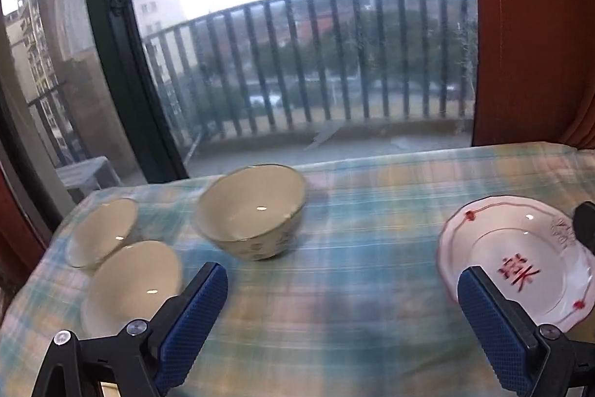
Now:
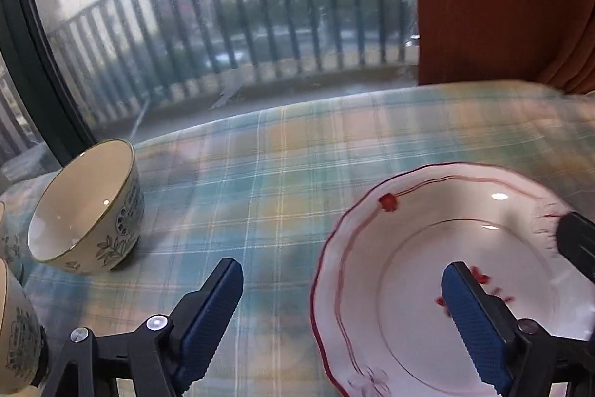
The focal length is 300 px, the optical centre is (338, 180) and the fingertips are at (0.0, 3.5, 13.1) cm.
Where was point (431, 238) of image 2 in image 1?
[493, 238]
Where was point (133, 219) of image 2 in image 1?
[296, 223]
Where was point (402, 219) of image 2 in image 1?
[477, 226]
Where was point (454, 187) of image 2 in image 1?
[505, 209]
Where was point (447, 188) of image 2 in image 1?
[501, 210]
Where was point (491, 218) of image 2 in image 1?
[526, 228]
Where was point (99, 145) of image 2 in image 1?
[267, 166]
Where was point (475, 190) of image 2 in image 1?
[517, 212]
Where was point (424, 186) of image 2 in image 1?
[489, 207]
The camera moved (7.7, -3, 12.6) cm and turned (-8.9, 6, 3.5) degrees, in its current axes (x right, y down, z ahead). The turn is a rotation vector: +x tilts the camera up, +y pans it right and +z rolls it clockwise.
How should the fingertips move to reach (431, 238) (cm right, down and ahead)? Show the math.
Same point in image 1: (493, 238)
Lens distortion: too large to triangulate
Depth ≈ 18.0 cm
Right of the camera ≈ 5.9 cm
Down from the camera ≈ 3.6 cm
Offset = (right, down, depth) - fingertips = (5.9, 3.6, 18.0) - (0.0, 3.5, 13.1) = (5.9, 0.1, 4.9) cm
Between the fingers? no
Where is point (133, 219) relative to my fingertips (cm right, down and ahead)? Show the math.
Same point in image 1: (296, 223)
Lens distortion: too large to triangulate
Depth ≈ 17.6 cm
Right of the camera ≈ -14.6 cm
Down from the camera ≈ 2.8 cm
Offset = (right, down, depth) - fingertips = (-14.6, 2.8, 17.6) - (0.0, 3.5, 13.1) = (-14.6, -0.7, 4.5) cm
Between the fingers? no
